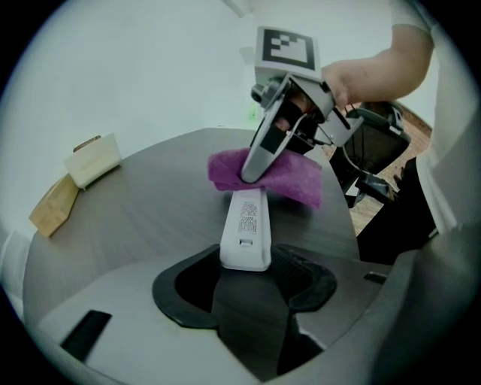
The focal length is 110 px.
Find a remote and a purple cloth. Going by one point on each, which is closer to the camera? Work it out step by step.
Remote: at (246, 221), depth ≈ 10.8 cm
Purple cloth: at (274, 174), depth ≈ 14.3 cm
Compare the depths: 10.8 < 14.3
Closer: remote
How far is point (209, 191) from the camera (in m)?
0.19
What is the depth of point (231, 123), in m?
0.99
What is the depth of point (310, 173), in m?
0.14
